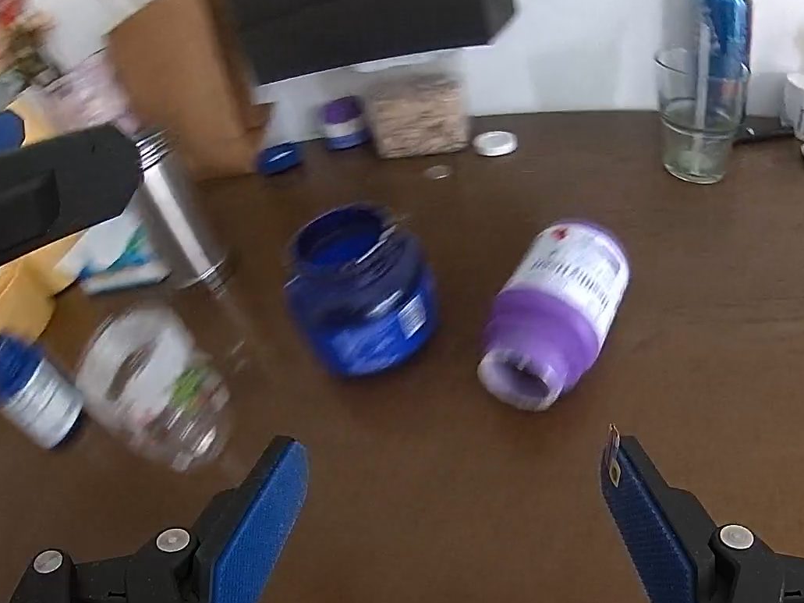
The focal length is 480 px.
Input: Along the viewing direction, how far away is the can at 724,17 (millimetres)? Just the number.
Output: 354
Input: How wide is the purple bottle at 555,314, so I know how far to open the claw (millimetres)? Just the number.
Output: 62
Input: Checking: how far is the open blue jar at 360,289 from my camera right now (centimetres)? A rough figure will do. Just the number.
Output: 26
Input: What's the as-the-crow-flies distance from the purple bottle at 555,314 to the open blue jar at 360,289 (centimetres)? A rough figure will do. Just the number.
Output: 11
